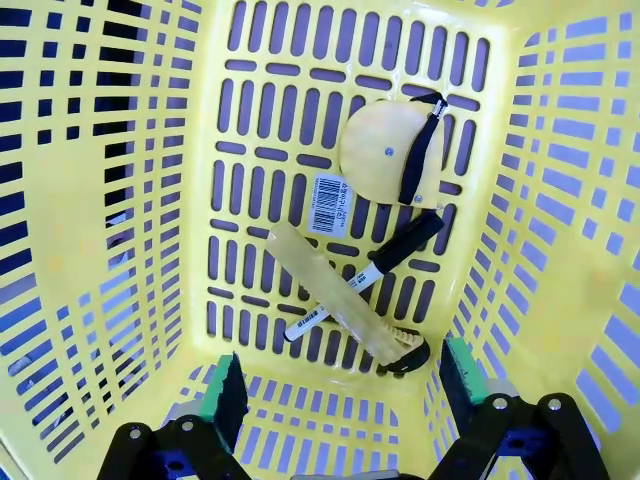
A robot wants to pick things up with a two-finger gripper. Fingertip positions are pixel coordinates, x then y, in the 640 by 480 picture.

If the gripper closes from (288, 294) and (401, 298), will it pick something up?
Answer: Yes

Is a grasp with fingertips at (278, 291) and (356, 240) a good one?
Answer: Yes

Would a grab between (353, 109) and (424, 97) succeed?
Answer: No

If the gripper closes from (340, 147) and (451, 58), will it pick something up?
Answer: No

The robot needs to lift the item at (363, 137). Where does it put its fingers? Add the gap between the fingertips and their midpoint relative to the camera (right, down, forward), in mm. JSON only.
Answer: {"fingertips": [[324, 142], [455, 151]], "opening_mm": 77, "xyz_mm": [42, -56, 201]}

